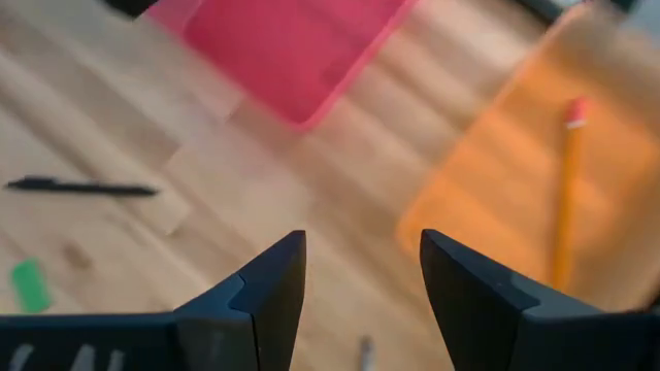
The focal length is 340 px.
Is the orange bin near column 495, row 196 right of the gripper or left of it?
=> Right, no doubt.
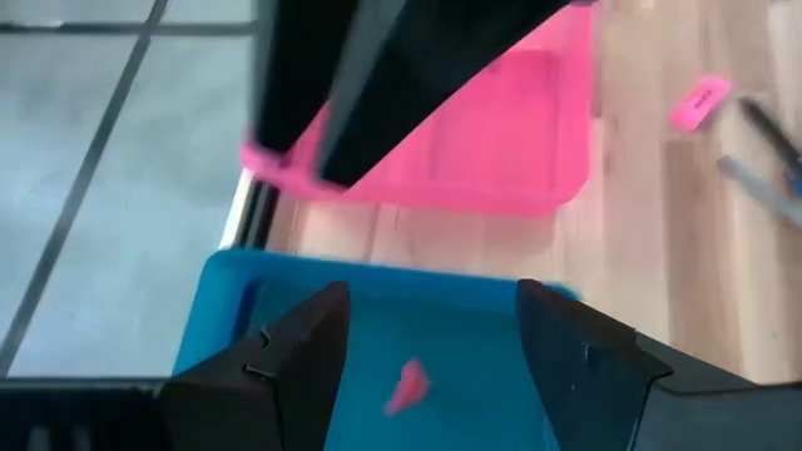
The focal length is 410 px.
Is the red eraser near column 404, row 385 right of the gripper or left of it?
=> Left, no doubt.
